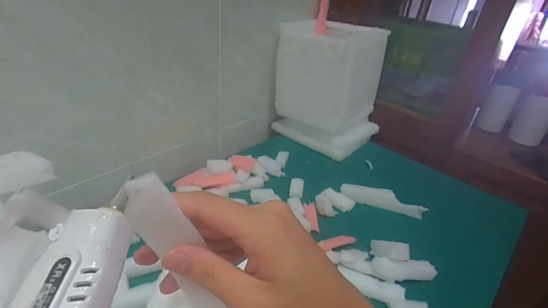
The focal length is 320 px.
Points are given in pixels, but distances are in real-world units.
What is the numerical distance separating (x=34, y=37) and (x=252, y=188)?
1.486 feet

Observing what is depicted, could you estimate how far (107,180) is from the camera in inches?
25.03

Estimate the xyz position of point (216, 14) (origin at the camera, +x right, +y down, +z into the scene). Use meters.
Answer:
(-0.123, -0.300, 0.690)

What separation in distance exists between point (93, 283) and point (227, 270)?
80mm

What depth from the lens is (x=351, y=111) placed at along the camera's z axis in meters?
0.831

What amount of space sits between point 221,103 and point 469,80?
25.53 inches

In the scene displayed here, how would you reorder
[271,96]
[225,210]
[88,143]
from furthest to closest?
[271,96] > [88,143] > [225,210]

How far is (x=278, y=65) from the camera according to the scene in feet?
2.784

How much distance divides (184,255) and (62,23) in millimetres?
470

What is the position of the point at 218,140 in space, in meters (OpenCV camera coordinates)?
(-0.144, -0.035, 0.842)

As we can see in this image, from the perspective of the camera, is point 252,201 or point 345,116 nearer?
point 252,201

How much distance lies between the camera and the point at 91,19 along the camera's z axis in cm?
50.3

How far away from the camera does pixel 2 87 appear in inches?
18.35

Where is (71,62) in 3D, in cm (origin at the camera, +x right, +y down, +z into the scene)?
(-32.3, -14.6, 51.3)

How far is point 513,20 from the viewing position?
39.80 inches

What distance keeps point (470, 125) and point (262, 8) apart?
0.690 meters

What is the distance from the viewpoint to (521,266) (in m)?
0.895

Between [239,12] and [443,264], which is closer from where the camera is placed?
[443,264]

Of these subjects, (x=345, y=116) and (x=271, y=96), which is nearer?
(x=345, y=116)

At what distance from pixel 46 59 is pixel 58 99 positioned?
0.065 meters

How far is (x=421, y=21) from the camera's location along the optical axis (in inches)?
37.18

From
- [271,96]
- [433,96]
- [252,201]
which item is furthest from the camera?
[433,96]

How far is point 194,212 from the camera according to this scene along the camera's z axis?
7.17 inches
